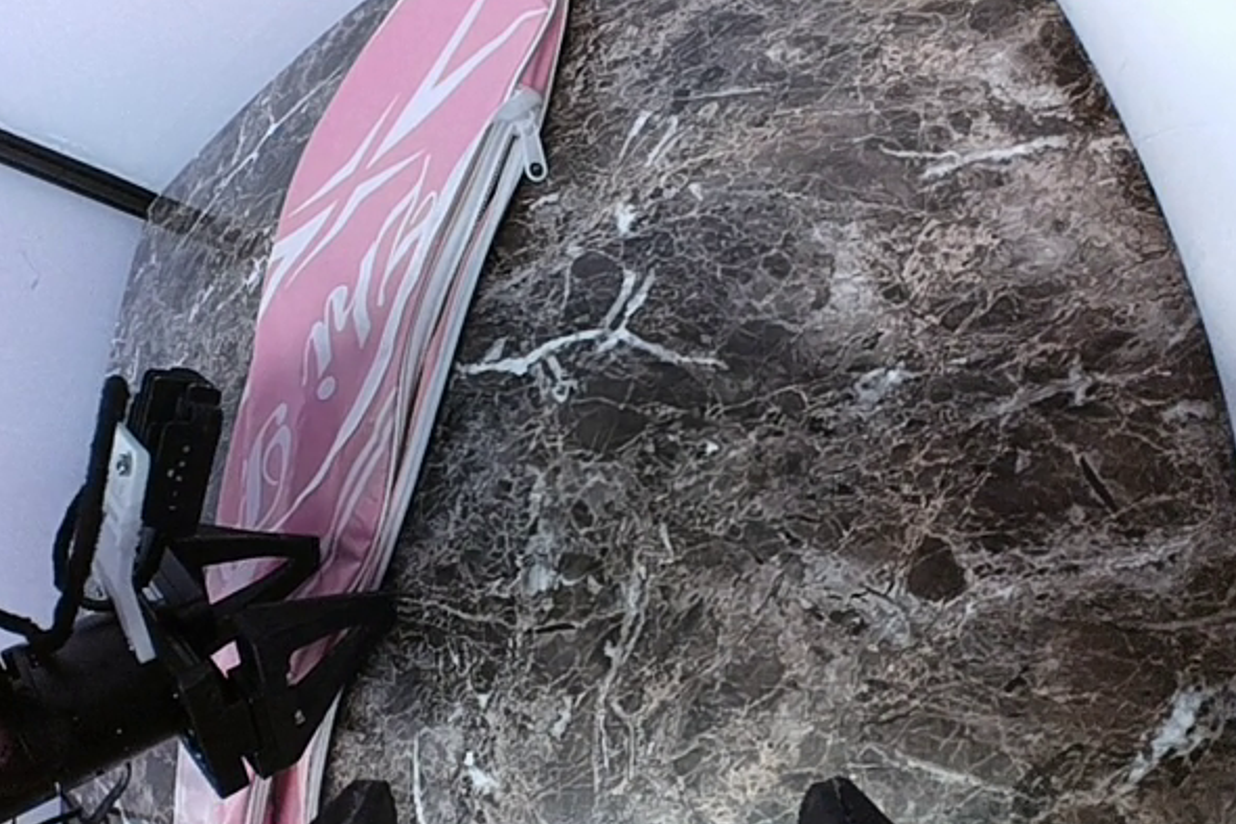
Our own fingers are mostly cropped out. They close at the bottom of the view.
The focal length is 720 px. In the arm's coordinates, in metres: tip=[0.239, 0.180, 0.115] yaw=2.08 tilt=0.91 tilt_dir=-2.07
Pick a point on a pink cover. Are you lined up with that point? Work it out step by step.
Pink cover: at (356, 329)
Going straight down, the gripper lands at: (825, 735)
Gap right in the picture: about -0.199 m
Gap up in the picture: about 0.172 m
Picture right, in the arm's axes = (cos(yaw), sin(yaw)) = (cos(2.08), sin(2.08)) = (-0.487, 0.873)
Picture up, in the arm's axes = (-sin(yaw), cos(yaw)) = (-0.873, -0.487)
Move = gap right * picture right + gap up * picture up = -0.199 * (-0.487, 0.873) + 0.172 * (-0.873, -0.487) = (-0.053, -0.257) m
Goal = tip + move = (0.239, 0.180) + (-0.053, -0.257) = (0.186, -0.077) m
Distance to move = sqrt((-0.053)^2 + (-0.257)^2) = 0.262 m
Lined up (within 0.02 m)? 0.262 >= 0.02, so no
